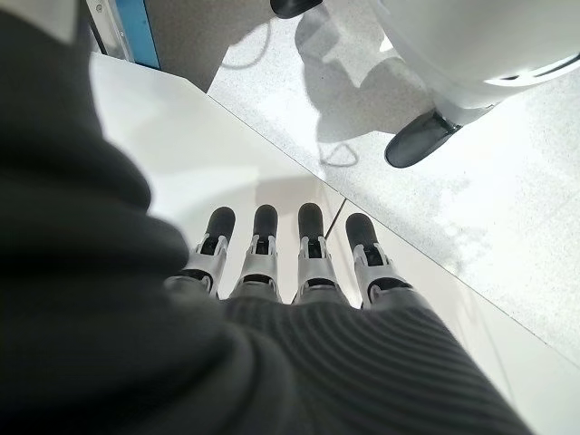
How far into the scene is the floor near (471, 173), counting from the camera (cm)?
About 48.3 cm from the camera.
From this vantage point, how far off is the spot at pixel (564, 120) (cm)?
42.2 cm.
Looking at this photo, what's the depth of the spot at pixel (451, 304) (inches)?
Close to 14.5 in.
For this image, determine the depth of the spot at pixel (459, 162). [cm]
It's roughly 48.6 cm from the lens.
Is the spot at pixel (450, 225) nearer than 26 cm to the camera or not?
No.
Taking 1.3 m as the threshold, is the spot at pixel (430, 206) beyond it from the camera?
No.
